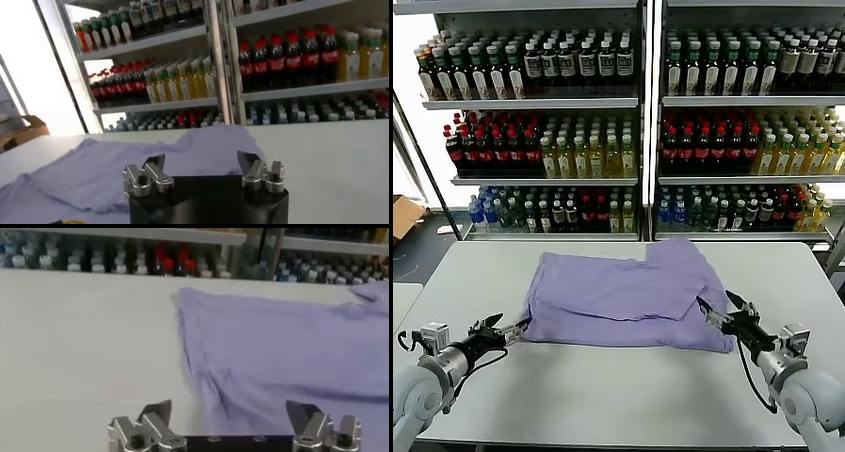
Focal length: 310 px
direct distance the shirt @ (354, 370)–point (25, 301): 40.6 cm
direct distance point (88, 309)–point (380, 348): 38.1 cm
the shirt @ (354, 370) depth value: 35.4 cm
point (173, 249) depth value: 111.7 cm
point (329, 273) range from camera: 117.1 cm
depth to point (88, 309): 39.8 cm
